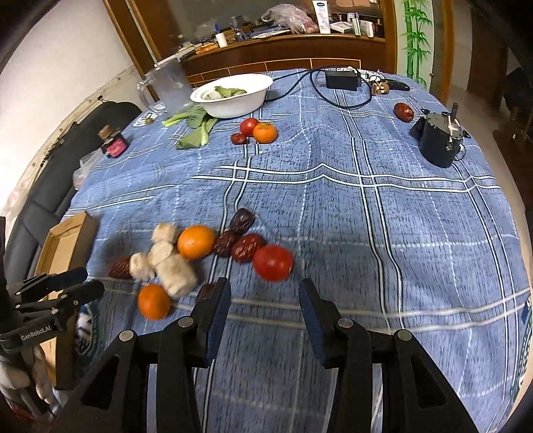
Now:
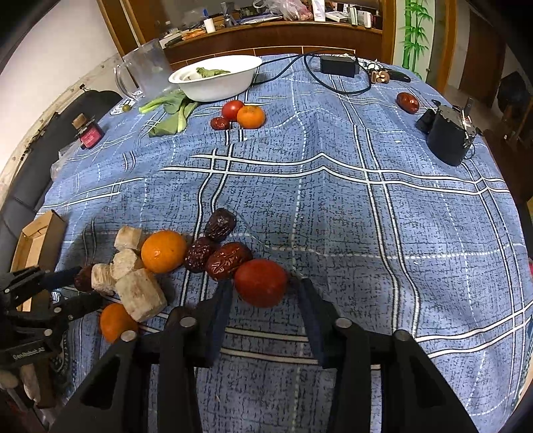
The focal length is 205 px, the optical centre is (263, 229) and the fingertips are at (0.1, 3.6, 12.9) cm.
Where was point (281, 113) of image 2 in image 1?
[290, 129]
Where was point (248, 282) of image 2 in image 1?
[263, 261]
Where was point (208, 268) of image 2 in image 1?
[233, 253]
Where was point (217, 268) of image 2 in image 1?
[240, 252]
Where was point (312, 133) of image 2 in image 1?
[315, 147]
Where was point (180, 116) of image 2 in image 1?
[202, 131]
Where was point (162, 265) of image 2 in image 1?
[195, 251]
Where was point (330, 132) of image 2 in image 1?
[331, 145]
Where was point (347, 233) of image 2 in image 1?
[342, 227]
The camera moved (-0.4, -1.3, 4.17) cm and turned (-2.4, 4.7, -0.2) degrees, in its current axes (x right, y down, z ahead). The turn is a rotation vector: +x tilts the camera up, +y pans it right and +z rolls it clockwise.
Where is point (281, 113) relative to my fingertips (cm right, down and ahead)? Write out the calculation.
In image 1: (290, 129)
Lens distortion: too large to triangulate
Estimated depth ~ 20.8 cm
Right of the camera ~ 2.1 cm
Down from the camera ~ -13.4 cm
Offset = (right, down, depth) - fingertips = (2.1, -13.4, 20.8) - (0.1, 3.6, 12.9) = (2.0, -17.0, 7.9) cm
Is that point where the fingertips would close? no
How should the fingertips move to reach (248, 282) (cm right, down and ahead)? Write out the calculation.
In image 1: (263, 261)
Lens distortion: small
Corrected for the turn = (263, 261) rotated by (2.4, -4.7, 0.2) degrees = (246, 252)
Parallax in y = 252 - 282 = -30 px
Pixels from centre = 252 - 229 = 23 px
Depth = (focal length * move down - pixels from centre * move ahead) / parallax = (205 * (-1.3) - 23 * 4.17) / (-30) = (-266.5 - 95.91) / (-30) = -362.41 / (-30) = 12.1 cm
Right of the camera = (x - centre x) * depth / focal length = (248 - 263) * 12.1 / 205 = -0.9 cm
Down from the camera = (y - centre y) * depth / focal length = (282 - 229) * 12.1 / 205 = 3.1 cm
Offset = (right, down, depth) - fingertips = (-0.9, 3.1, 12.1) - (0.1, 3.6, 12.9) = (-1.0, -0.5, -0.8) cm
Is that point where the fingertips would close? yes
